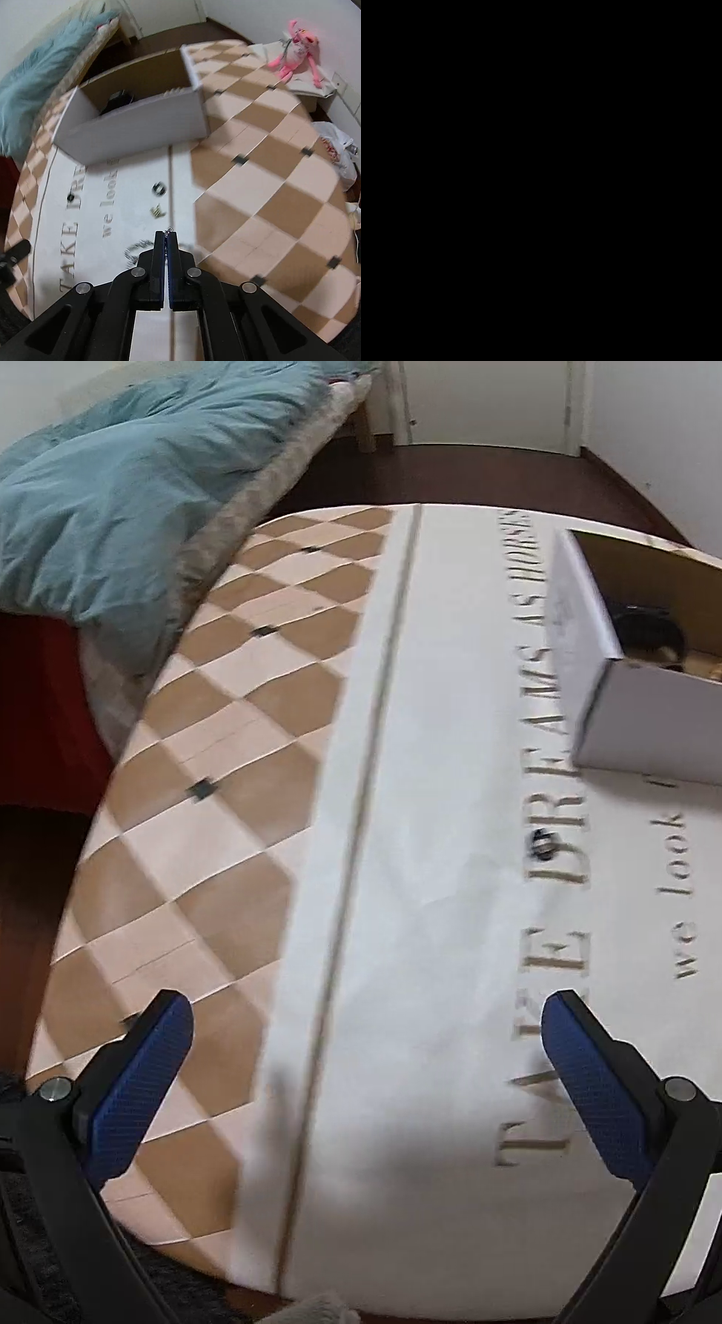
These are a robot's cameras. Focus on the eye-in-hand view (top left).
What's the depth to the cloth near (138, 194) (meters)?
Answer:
About 0.191 m
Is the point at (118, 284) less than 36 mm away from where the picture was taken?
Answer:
Nope
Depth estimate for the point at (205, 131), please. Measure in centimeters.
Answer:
About 19.3 cm
